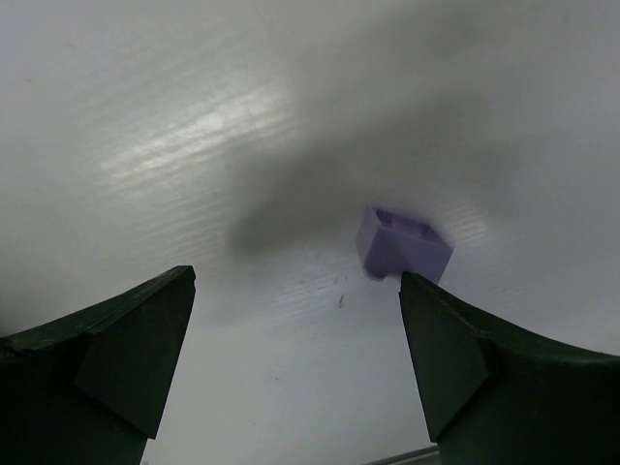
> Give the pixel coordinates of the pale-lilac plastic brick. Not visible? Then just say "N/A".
(404,243)
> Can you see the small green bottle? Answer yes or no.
no
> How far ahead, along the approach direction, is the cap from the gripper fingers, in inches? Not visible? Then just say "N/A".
N/A
